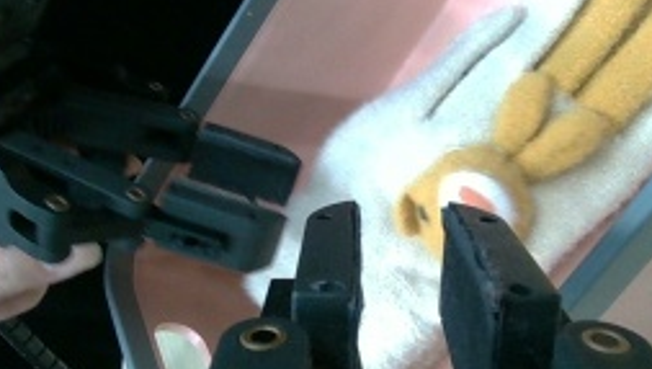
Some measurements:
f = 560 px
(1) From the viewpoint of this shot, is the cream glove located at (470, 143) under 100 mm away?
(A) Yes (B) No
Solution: B
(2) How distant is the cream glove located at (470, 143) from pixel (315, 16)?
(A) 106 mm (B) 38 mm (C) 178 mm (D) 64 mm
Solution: A
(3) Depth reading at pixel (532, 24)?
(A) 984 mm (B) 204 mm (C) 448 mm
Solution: B
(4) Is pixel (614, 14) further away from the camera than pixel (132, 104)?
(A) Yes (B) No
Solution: B
